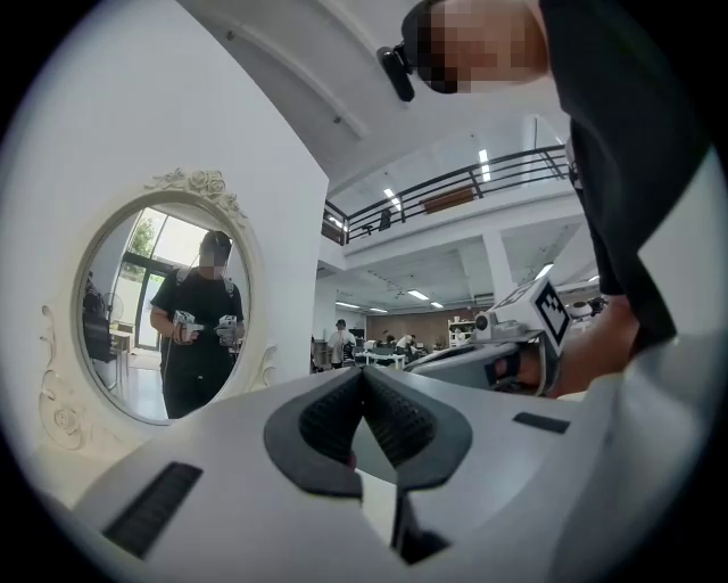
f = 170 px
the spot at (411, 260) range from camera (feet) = 9
